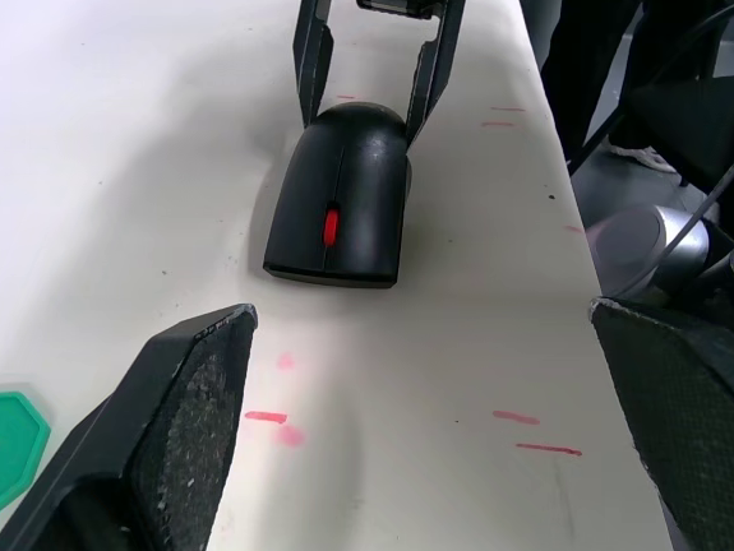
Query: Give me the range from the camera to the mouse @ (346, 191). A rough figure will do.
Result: I'd say 22 centimetres.
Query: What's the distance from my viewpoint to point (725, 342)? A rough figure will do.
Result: I'd estimate 7 centimetres.
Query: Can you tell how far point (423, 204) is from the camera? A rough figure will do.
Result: Roughly 27 centimetres from the viewpoint.
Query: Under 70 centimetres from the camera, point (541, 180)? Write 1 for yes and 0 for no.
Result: 1
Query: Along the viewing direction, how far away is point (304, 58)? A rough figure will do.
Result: Around 24 centimetres.
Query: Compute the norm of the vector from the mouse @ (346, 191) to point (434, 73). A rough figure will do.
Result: Around 8 centimetres, point to point.
